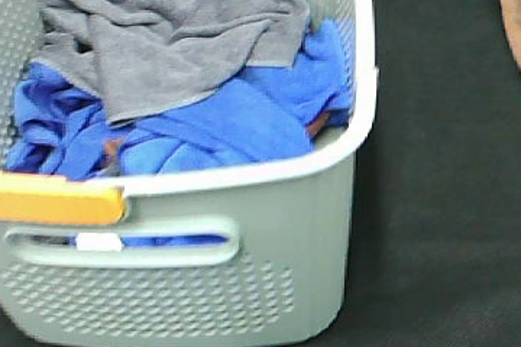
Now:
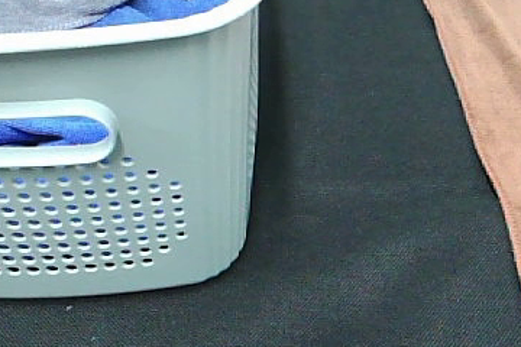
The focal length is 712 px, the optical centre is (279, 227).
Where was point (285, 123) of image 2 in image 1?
[378, 183]
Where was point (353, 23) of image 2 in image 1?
[444, 78]
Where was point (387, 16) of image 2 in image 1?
[476, 70]
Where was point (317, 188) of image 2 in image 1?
[408, 249]
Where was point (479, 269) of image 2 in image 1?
out of view
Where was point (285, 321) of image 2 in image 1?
out of view
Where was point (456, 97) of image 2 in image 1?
out of view
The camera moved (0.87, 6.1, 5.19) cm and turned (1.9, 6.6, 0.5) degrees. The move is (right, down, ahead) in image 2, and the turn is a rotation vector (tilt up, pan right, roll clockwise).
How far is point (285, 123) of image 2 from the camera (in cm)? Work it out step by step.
Same point in image 1: (378, 183)
Lens distortion: small
Without the rotation = (378, 183) rotated by (-1.9, -6.6, -0.5) degrees = (295, 206)
Shift in y = 206 - 123 = 83 px
Pixels from centre = 206 - 227 = -21 px
Depth = (focal length · move down - pixels from centre · move ahead) / shift = (712 · 6.1 - (-21) · 5.19) / 83 = (4343.2 - (-108.99)) / 83 = 4452.19 / 83 = 53.6 cm
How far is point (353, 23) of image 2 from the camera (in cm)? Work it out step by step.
Same point in image 1: (444, 78)
Lens distortion: small
Without the rotation = (444, 78) rotated by (-1.9, -6.6, -0.5) degrees = (358, 104)
Shift in y = 104 - 23 = 81 px
Pixels from centre = 104 - 227 = -123 px
Depth = (focal length · move down - pixels from centre · move ahead) / shift = (712 · 6.1 - (-123) · 5.19) / 81 = (4343.2 - (-638.37)) / 81 = 4981.57 / 81 = 61.5 cm
